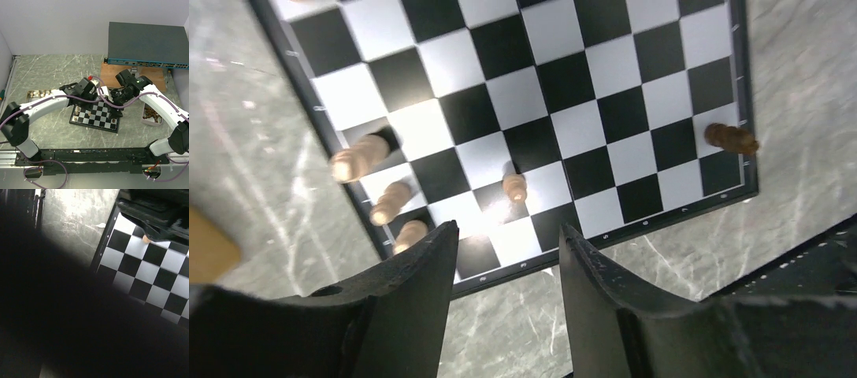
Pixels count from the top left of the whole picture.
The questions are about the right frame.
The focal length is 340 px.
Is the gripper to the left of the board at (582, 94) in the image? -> Yes.
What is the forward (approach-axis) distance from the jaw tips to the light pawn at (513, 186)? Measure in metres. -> Approx. 0.055 metres.
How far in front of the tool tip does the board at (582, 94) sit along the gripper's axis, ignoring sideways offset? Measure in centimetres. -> Approx. 10.5 centimetres.
